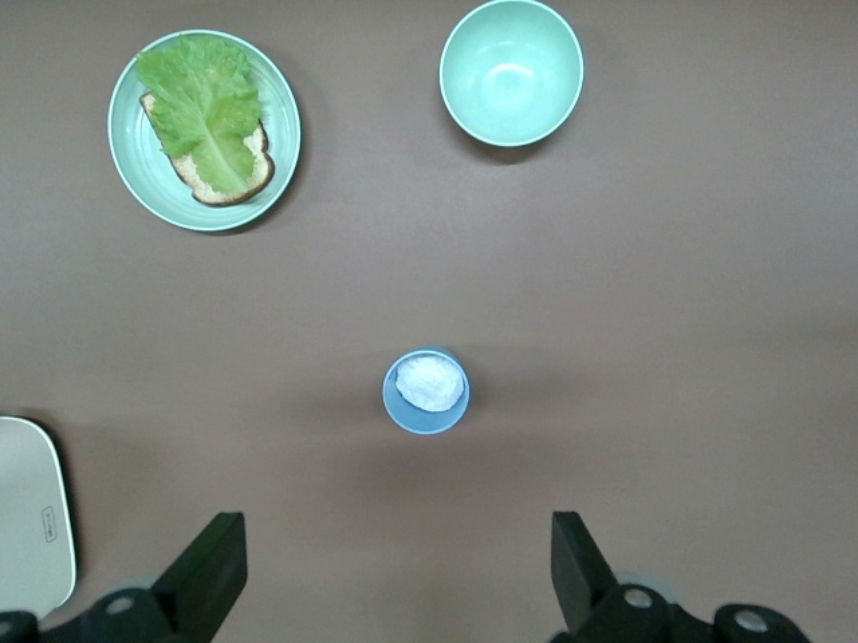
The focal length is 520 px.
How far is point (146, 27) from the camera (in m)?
0.54
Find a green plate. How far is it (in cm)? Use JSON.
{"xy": [148, 173], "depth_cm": 54.6}
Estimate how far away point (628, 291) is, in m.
0.56
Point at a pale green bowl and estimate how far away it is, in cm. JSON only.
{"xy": [511, 59], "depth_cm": 52.4}
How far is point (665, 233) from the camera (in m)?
0.55
